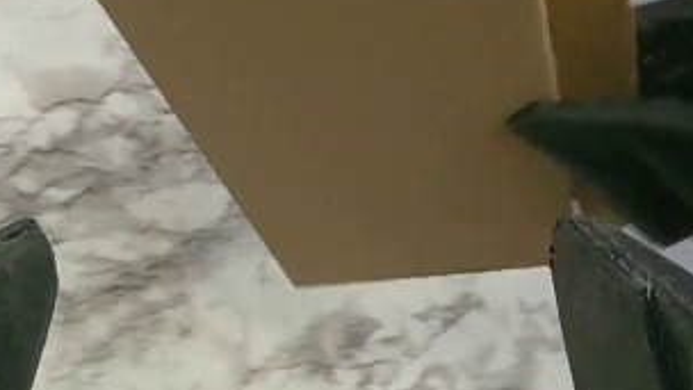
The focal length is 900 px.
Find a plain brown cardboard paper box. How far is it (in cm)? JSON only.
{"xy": [345, 28], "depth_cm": 27.4}
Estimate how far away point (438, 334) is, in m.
0.63
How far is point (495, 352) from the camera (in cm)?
68.3
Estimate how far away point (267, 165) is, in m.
0.34
